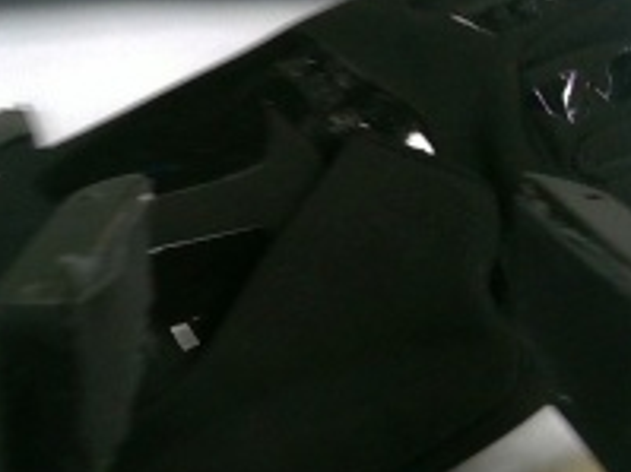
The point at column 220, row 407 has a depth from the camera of 12.2 cm.
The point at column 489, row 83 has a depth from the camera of 15.4 cm.
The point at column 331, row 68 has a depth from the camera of 15.3 cm.
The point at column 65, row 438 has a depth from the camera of 6.9 cm.
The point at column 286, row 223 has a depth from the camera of 13.2 cm.
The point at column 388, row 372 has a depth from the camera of 12.9 cm.
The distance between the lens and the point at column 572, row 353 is 8.2 cm.
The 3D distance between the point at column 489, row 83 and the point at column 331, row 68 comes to 3.5 cm.
